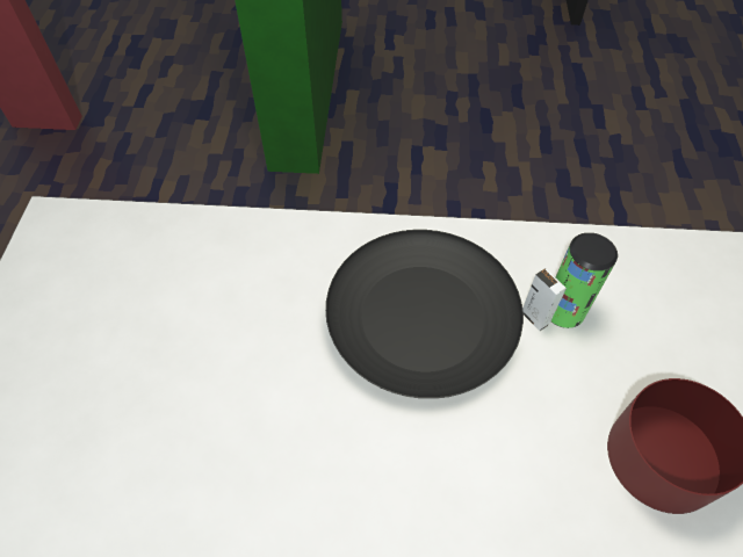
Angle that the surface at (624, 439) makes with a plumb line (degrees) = 0
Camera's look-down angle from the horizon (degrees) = 56
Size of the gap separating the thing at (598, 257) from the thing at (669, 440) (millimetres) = 117
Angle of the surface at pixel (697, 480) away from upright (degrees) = 90
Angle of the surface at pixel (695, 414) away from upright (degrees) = 1
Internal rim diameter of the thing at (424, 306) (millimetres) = 242
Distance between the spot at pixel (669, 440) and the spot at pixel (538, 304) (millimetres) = 208
